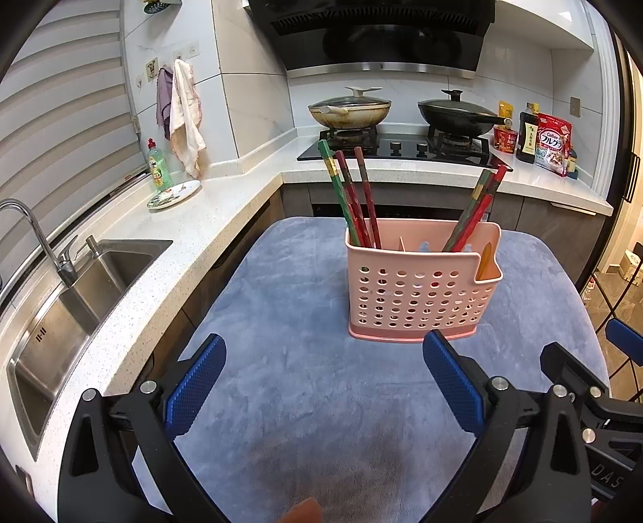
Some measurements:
The camera sees the spot at (338, 458) at a depth of 7.8 inches.
The camera sees the spot at (477, 278) at a depth of 11.1 inches.
The camera sees the spot at (502, 386) at a depth of 2.3 inches.
